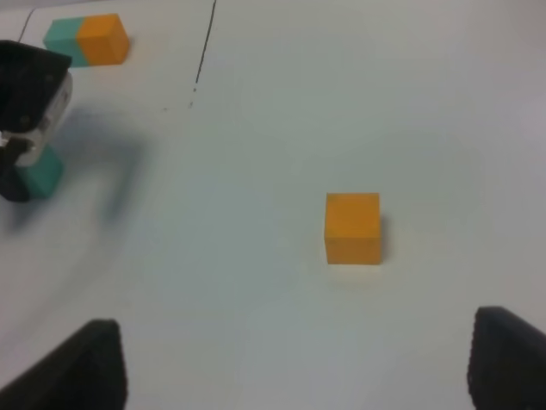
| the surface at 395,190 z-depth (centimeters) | 43.7 |
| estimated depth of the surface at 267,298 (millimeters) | 390 |
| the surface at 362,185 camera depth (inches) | 17.5 |
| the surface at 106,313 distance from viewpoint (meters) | 0.401 |
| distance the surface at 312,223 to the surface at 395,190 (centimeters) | 7.6 |
